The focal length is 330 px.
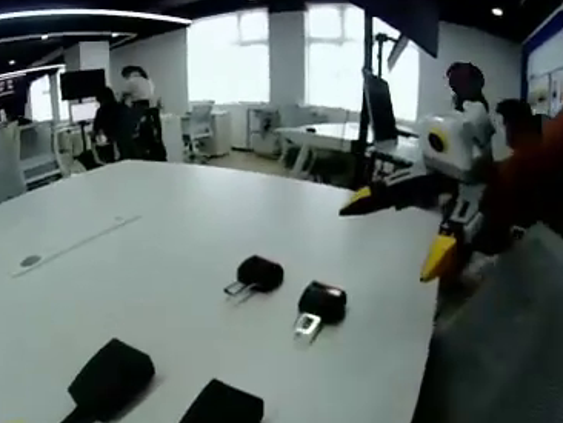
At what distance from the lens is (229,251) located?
1.618ft

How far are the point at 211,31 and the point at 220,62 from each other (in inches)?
24.71

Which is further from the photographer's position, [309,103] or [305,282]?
[309,103]

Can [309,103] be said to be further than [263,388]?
Yes

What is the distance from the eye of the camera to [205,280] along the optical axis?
41.2cm

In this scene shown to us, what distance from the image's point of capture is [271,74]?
4799 millimetres

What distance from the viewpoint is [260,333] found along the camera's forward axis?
1.079 feet

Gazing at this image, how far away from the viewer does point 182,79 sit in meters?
5.451

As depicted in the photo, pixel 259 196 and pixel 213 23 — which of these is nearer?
pixel 259 196

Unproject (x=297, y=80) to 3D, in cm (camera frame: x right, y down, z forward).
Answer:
(31.5, -198.6, 468.1)

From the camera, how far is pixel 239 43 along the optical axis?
4.868 m

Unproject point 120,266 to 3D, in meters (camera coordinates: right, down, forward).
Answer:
(-0.231, 0.076, 0.424)

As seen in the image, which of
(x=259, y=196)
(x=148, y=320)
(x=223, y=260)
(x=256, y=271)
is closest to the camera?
(x=148, y=320)

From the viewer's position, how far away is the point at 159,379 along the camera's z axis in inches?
9.90

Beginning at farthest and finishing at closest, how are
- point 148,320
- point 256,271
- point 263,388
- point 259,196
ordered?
point 259,196 → point 256,271 → point 148,320 → point 263,388

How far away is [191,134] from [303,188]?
3761 mm

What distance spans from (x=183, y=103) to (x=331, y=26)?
2943mm

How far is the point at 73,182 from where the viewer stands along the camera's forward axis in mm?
859

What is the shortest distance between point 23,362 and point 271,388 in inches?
10.26

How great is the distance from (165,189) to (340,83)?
14.001 feet

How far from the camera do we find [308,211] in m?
0.690

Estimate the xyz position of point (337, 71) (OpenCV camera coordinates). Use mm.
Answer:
(886, -2053, 4431)

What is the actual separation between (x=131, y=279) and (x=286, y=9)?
16.970 ft
